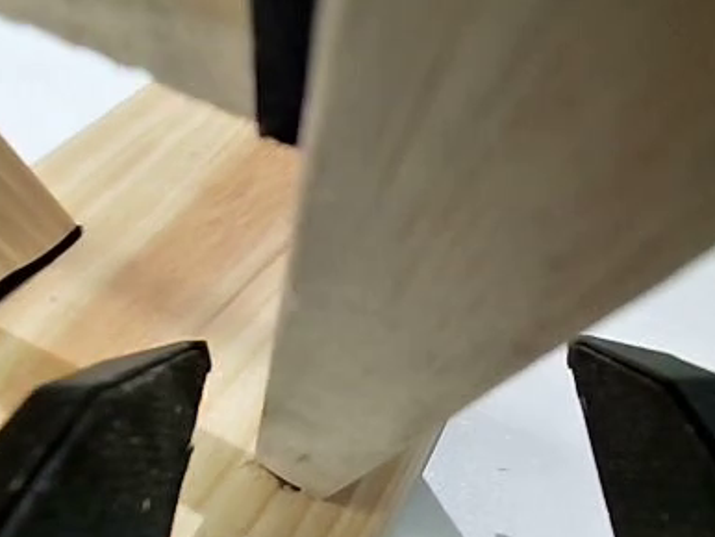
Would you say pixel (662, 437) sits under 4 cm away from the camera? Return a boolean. False
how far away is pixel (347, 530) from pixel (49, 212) Approx. 12.0 cm
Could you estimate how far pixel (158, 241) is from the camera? Approx. 18.2 cm
